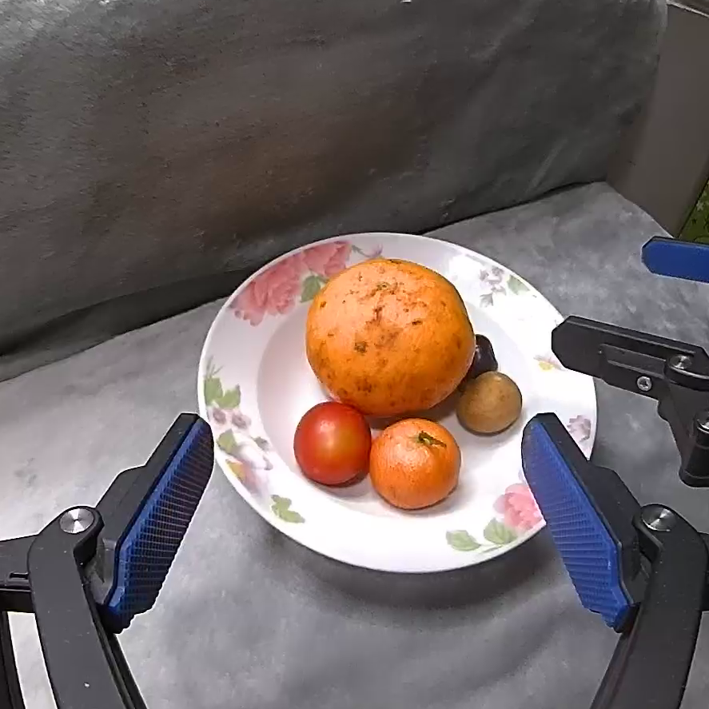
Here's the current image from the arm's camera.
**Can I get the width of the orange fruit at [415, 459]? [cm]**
3.5

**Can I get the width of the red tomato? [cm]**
3.0

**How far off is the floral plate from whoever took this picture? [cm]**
21.5

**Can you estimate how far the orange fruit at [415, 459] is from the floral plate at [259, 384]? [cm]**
8.0

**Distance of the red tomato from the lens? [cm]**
18.5

